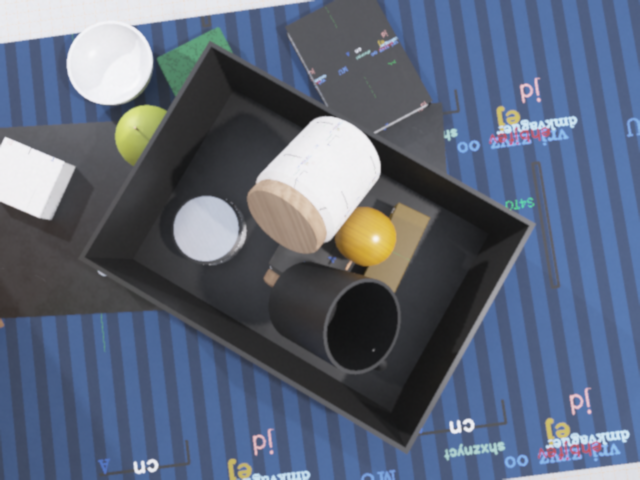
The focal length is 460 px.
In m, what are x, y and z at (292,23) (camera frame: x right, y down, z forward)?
(-0.034, -0.271, 0.581)

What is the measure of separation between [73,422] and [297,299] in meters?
0.369

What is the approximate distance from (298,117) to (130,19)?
118.6cm

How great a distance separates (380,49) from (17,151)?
465 mm

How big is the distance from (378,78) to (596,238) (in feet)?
1.107

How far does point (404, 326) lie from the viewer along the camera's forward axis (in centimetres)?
57.5

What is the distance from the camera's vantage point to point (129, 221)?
520 millimetres

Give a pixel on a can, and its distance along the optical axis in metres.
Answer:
(208, 229), 0.551 metres

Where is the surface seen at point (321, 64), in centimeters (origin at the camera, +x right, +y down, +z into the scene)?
(0.2, -21.8, 57.8)

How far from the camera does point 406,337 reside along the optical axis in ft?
1.883

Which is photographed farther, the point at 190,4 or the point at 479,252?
the point at 190,4

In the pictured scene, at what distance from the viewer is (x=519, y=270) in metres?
0.580

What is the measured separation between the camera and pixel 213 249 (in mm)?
549

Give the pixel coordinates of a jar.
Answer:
(314, 184)

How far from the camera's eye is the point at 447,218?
1.908ft

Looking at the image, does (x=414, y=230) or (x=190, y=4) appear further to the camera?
(x=190, y=4)

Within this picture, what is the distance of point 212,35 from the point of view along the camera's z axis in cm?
57.8

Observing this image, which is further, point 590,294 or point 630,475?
point 630,475

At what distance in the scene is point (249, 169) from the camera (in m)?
0.589
